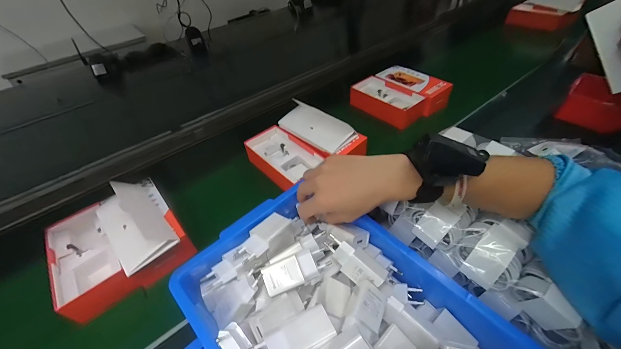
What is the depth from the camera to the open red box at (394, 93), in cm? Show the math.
Opposite edges: (358, 82), (438, 110)
Real size parallel to the image plane: about 22.3 cm
Apparent size = sqrt((438 - 358)^2 + (110 - 82)^2) = 85 px
Focal length: about 270 px
Distance = focal length * real size / apparent size = 270 * 22.3 / 85 = 70.8 cm
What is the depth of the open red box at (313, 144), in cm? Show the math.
Opposite edges: (273, 182), (343, 121)
Real size parallel to the image plane: about 19.5 cm
Apparent size = sqrt((343 - 273)^2 + (182 - 121)^2) = 93 px
Distance = focal length * real size / apparent size = 270 * 19.5 / 93 = 56.6 cm
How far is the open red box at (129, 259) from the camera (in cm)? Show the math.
Opposite edges: (52, 303), (178, 220)
Real size parallel to the image plane: about 24.7 cm
Apparent size = sqrt((178 - 52)^2 + (303 - 220)^2) = 151 px
Distance = focal length * real size / apparent size = 270 * 24.7 / 151 = 44.2 cm
